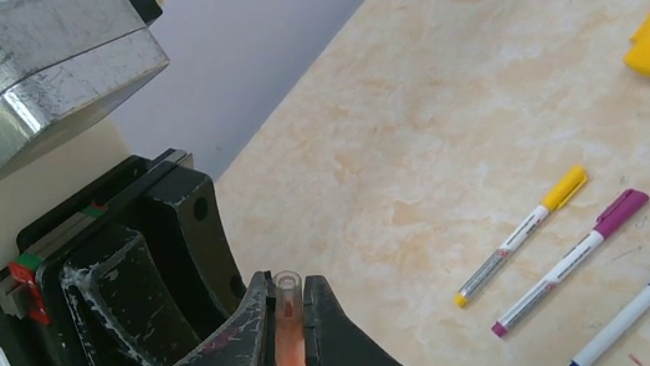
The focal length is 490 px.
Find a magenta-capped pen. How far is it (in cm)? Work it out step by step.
Location: (630, 199)
Opposite edges: (493, 330), (640, 192)
Apparent size = √((640 − 493)² + (330 − 192)²) = 202 px
True size ≈ 13.9 cm
Distance = focal length × true size ÷ apparent size = 490 × 13.9 ÷ 202 = 33.7 cm
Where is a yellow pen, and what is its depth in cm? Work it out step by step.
Location: (576, 177)
Opposite edges: (455, 301), (583, 170)
Apparent size = √((583 − 455)² + (301 − 170)²) = 183 px
True size ≈ 13.8 cm
Distance = focal length × true size ÷ apparent size = 490 × 13.8 ÷ 183 = 37.0 cm
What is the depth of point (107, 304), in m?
0.124
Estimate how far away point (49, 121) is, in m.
0.092
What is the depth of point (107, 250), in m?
0.127
